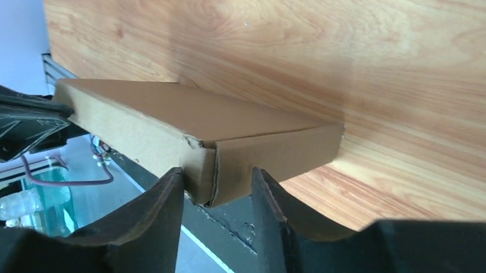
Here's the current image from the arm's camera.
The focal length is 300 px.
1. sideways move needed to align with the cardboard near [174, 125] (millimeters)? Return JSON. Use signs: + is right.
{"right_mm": -16}
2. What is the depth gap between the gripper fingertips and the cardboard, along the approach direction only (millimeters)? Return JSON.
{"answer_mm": 20}
